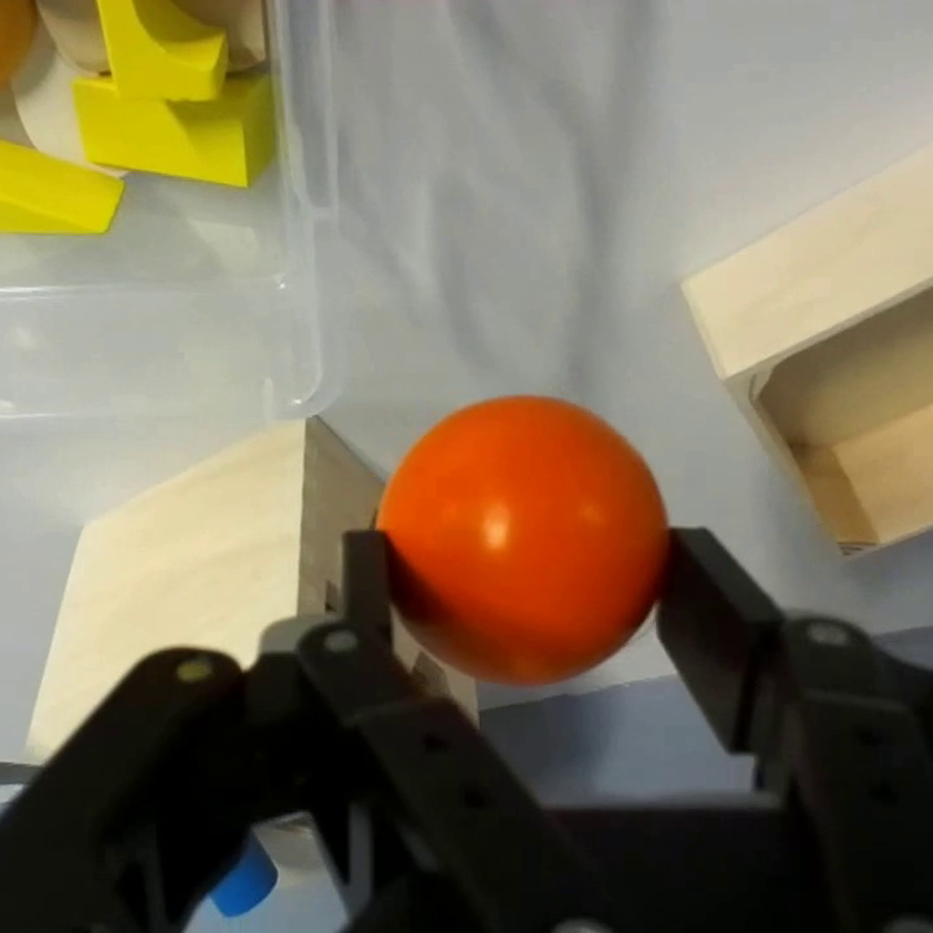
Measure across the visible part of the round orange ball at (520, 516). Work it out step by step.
Real span ≈ 4.9 cm
Edges: (495, 399), (557, 682)
Span in pixels = √((557 - 495)² + (682 - 399)²) = 290 px
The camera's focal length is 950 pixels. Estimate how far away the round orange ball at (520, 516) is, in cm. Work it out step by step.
Depth = focal length × real span / span in pixels = 950 × 4.9 / 290 = 16.1 cm
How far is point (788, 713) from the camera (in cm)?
10.6
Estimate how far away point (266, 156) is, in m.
0.32
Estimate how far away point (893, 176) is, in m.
0.34
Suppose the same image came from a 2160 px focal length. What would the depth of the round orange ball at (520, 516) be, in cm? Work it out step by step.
Depth = focal length × real span / span in pixels = 2160 × 4.9 / 290 = 36.5 cm
